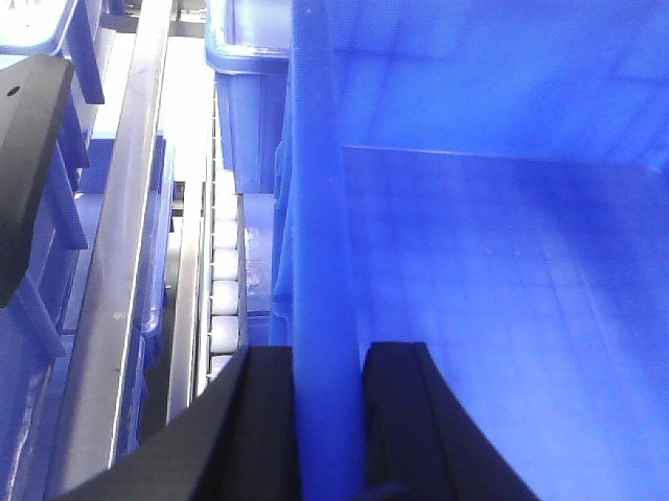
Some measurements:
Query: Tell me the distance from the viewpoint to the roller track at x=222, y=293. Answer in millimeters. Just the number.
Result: 484
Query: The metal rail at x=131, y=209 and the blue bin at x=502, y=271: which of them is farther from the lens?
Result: metal rail
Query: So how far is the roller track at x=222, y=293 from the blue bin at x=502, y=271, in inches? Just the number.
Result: 10.3
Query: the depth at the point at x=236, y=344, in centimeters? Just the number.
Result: 45.4
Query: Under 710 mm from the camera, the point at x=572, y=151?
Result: Yes.
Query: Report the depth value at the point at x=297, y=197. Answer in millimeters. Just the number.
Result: 140
